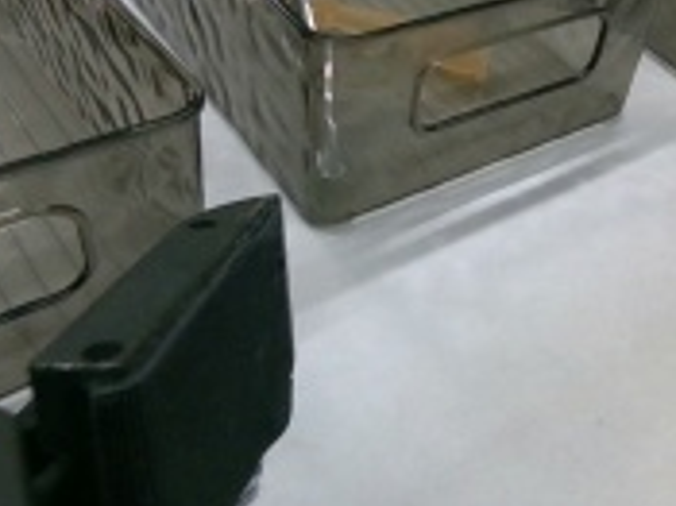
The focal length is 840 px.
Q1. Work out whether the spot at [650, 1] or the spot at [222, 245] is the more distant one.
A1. spot at [650, 1]

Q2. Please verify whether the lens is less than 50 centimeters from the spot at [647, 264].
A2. yes

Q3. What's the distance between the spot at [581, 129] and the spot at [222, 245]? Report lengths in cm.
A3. 27.0

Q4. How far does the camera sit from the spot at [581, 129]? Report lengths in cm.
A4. 33.1

